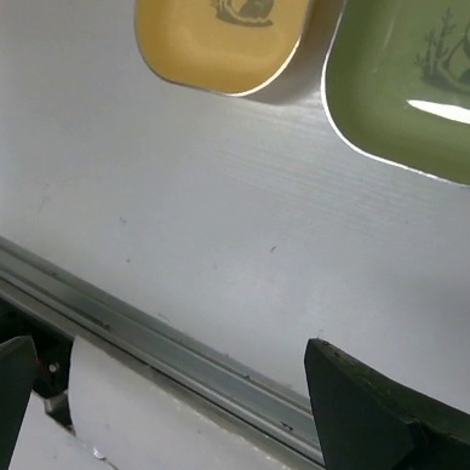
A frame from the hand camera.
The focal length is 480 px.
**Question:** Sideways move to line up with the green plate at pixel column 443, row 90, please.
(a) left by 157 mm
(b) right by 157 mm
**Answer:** b

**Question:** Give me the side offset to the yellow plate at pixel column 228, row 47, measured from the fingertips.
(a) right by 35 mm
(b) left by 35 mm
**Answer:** a

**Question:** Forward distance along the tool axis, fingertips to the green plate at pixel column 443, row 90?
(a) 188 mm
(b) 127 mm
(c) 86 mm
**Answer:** a

